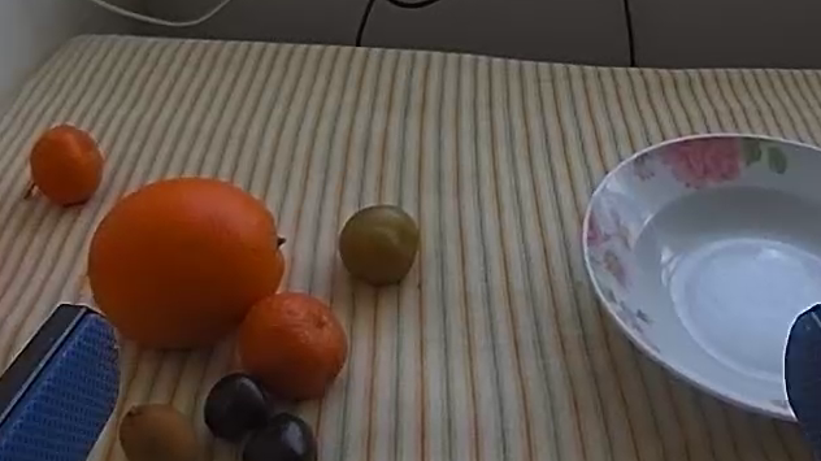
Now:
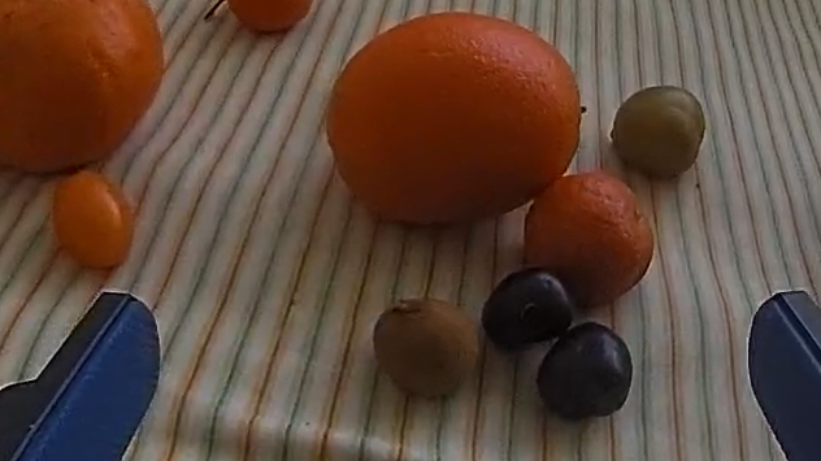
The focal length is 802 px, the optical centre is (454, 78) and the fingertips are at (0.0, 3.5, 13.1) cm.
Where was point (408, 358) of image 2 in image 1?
[143, 450]
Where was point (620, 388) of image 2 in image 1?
out of view
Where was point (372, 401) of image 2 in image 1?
out of view
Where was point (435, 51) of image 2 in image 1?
[143, 216]
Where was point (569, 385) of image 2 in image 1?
out of view
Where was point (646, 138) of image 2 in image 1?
[360, 254]
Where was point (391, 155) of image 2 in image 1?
[126, 298]
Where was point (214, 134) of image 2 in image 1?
[27, 292]
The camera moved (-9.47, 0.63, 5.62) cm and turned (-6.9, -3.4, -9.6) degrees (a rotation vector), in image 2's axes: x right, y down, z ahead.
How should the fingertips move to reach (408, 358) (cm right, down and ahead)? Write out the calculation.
Same point in image 1: (143, 450)
Lens distortion: too large to triangulate
Depth ≈ 18.9 cm
Right of the camera ≈ -1.1 cm
Down from the camera ≈ 6.9 cm
Offset = (right, down, depth) - fingertips = (-1.1, 6.9, 18.9) - (0.0, 3.5, 13.1) = (-1.1, 3.4, 5.8) cm
Between the fingers? no
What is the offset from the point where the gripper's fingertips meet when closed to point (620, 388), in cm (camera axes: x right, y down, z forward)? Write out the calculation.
Same point in image 1: out of view, so can't triangulate
Depth ≈ 19.1 cm
Right of the camera ≈ 4.2 cm
Down from the camera ≈ 7.9 cm
Offset = (right, down, depth) - fingertips = (4.2, 7.9, 19.1) - (0.0, 3.5, 13.1) = (4.2, 4.4, 6.0) cm
Between the fingers? no
